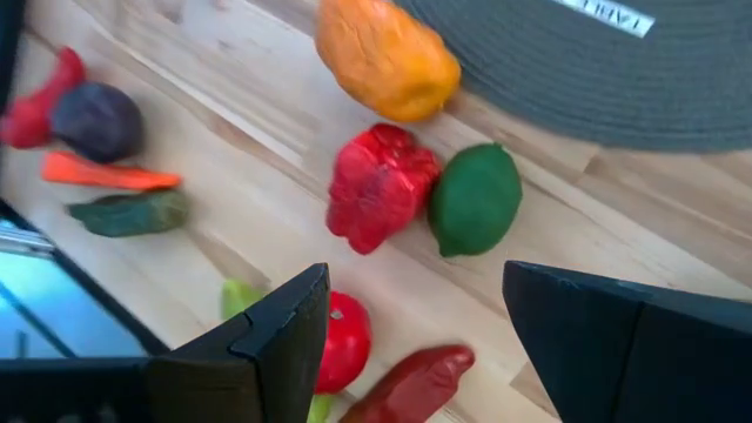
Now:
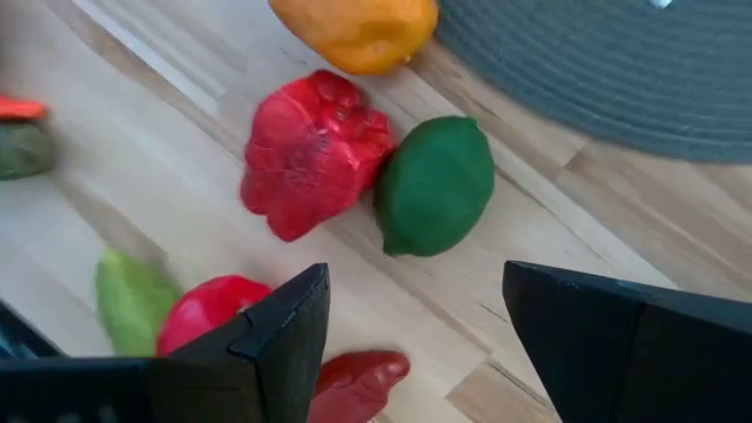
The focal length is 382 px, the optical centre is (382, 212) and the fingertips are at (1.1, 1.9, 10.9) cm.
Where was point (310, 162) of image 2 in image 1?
[377, 191]
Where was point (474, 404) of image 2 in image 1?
[536, 389]
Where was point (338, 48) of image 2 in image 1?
[389, 106]
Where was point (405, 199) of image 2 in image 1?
[452, 210]
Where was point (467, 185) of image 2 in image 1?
[499, 194]
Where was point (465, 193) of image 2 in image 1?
[499, 201]
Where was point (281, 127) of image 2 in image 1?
[355, 168]
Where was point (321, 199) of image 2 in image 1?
[387, 217]
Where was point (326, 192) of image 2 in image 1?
[390, 211]
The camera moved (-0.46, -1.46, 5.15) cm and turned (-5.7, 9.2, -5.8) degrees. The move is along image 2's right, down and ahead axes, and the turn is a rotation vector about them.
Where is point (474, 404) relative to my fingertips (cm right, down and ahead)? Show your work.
Match in image 1: (536, 389)
Lens distortion: small
Corrected for the turn = (536, 389) rotated by (5.7, -9.2, 5.8) degrees = (449, 348)
Parallax in y = 348 - 404 = -56 px
Pixels from centre = 348 - 212 = 136 px
Depth = (focal length * move down - pixels from centre * move ahead) / parallax = (382 * (-1.46) - 136 * 5.15) / (-56) = (-557.72 - 700.4) / (-56) = -1258.12 / (-56) = 22.5 cm
Right of the camera = (x - centre x) * depth / focal length = (474 - 382) * 22.5 / 382 = 5.4 cm
Down from the camera = (y - centre y) * depth / focal length = (404 - 212) * 22.5 / 382 = 11.3 cm
From the fingertips = (right, down, depth) - fingertips = (5.4, 11.3, 22.5) - (1.1, 1.9, 10.9) = (4.3, 9.4, 11.6) cm
Would the fingertips close on that exact spot? no
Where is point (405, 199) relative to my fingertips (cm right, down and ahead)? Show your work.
Match in image 1: (452, 210)
Lens distortion: small
Corrected for the turn = (452, 210) rotated by (5.7, -9.2, 5.8) degrees = (392, 176)
Parallax in y = 176 - 199 = -23 px
Pixels from centre = 176 - 212 = -36 px
Depth = (focal length * move down - pixels from centre * move ahead) / parallax = (382 * (-1.46) - (-36) * 5.15) / (-23) = (-557.72 - (-185.4)) / (-23) = -372.32 / (-23) = 16.2 cm
Right of the camera = (x - centre x) * depth / focal length = (405 - 382) * 16.2 / 382 = 1.0 cm
Down from the camera = (y - centre y) * depth / focal length = (199 - 212) * 16.2 / 382 = -0.6 cm
From the fingertips = (right, down, depth) - fingertips = (1.0, -0.6, 16.2) - (1.1, 1.9, 10.9) = (-0.1, -2.5, 5.3) cm
Would the fingertips close on that exact spot? no
